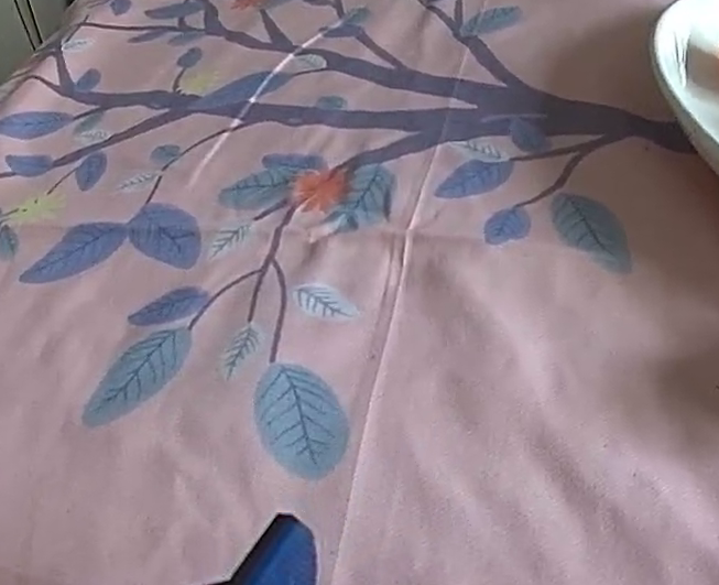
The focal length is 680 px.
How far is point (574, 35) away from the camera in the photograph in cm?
34.2

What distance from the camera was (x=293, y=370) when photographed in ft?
0.72

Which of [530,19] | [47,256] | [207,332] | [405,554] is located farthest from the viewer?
[530,19]

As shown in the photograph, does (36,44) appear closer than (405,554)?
No

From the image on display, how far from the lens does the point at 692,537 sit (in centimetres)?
16.2

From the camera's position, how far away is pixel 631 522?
0.553 ft

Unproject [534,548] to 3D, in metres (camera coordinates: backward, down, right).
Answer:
(-0.169, 0.069, 0.045)

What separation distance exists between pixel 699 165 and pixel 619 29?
4.87 inches

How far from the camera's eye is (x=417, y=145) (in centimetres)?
29.2

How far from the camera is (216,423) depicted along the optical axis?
0.692ft

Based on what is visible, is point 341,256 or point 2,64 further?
point 2,64

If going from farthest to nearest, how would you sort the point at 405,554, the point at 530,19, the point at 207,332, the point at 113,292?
the point at 530,19, the point at 113,292, the point at 207,332, the point at 405,554

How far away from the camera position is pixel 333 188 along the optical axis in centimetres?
27.9

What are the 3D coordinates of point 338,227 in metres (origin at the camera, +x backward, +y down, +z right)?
(-0.263, -0.025, -0.009)

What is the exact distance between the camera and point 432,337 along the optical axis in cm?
22.1

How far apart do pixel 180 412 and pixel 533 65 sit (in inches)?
9.39

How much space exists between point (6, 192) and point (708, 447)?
34.3 cm

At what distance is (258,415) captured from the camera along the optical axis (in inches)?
8.28

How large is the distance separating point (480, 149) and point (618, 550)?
18.0 centimetres

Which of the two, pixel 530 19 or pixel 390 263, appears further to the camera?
pixel 530 19

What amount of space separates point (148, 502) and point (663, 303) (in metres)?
0.18

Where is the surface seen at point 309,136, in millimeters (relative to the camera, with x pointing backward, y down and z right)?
(-309, -72, -25)

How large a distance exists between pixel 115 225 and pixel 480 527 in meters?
0.20
